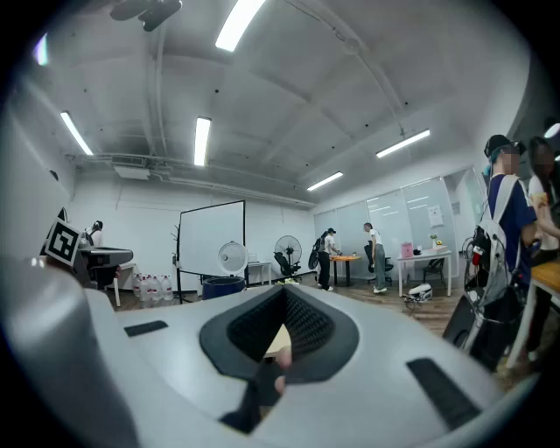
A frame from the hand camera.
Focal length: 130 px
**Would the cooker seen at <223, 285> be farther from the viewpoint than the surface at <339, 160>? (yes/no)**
no

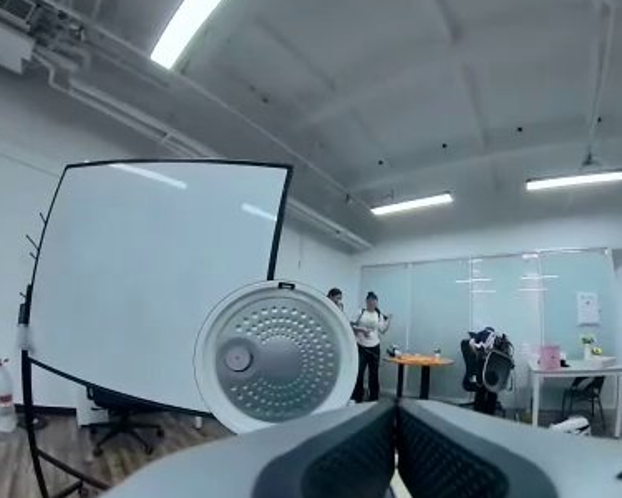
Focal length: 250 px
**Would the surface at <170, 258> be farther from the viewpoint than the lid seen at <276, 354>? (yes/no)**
yes

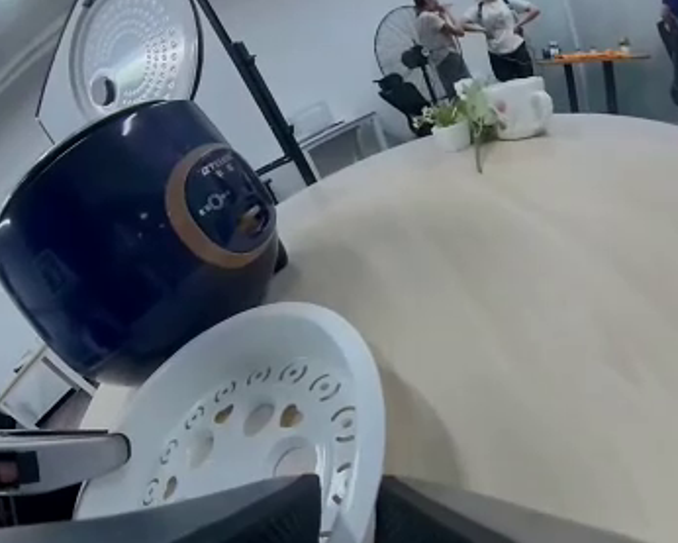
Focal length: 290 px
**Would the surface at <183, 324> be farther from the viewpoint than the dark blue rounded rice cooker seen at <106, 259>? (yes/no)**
yes

